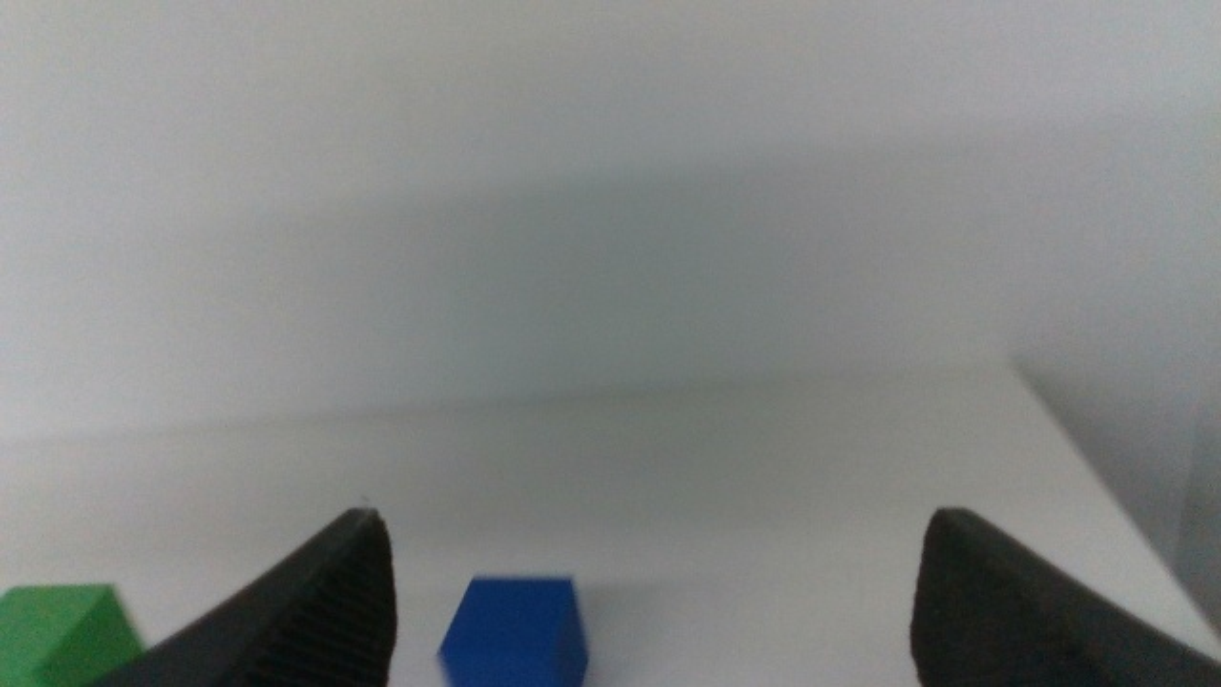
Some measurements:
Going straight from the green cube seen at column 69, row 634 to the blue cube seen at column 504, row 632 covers 0.168 metres.
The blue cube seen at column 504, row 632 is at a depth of 0.371 metres.
